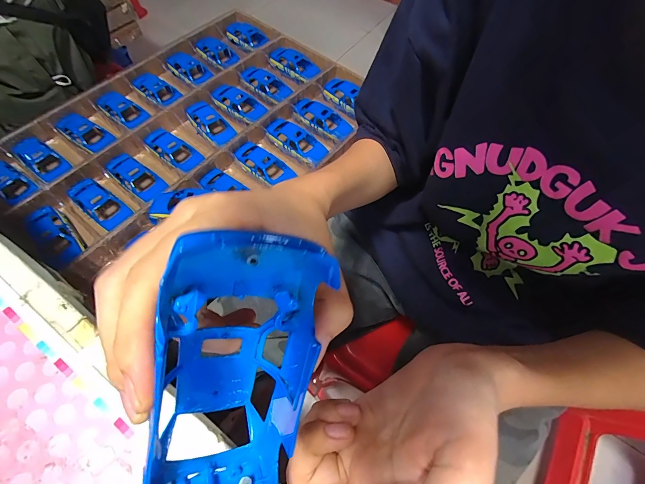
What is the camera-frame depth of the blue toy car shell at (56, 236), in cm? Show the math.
Opposite edges: (36, 210), (74, 260)
Physical size across the view ≈ 9.7 cm
Size in the image = sqrt((74 - 36)^2 + (260 - 210)^2) = 63 px
Focal length ≈ 310 px
Distance from the camera = focal length * physical size / size in the image = 310 * 9.7 / 63 = 47.7 cm
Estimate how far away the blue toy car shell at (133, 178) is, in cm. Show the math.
Opposite edges: (112, 159), (159, 193)
Physical size across the view ≈ 10.1 cm
Size in the image = sqrt((159 - 112)^2 + (193 - 159)^2) = 58 px
Distance from the camera = focal length * physical size / size in the image = 310 * 10.1 / 58 = 54.0 cm
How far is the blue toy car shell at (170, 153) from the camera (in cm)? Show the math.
Opposite edges: (150, 133), (196, 166)
Physical size across the view ≈ 10.3 cm
Size in the image = sqrt((196 - 150)^2 + (166 - 133)^2) = 57 px
Distance from the camera = focal length * physical size / size in the image = 310 * 10.3 / 57 = 56.0 cm
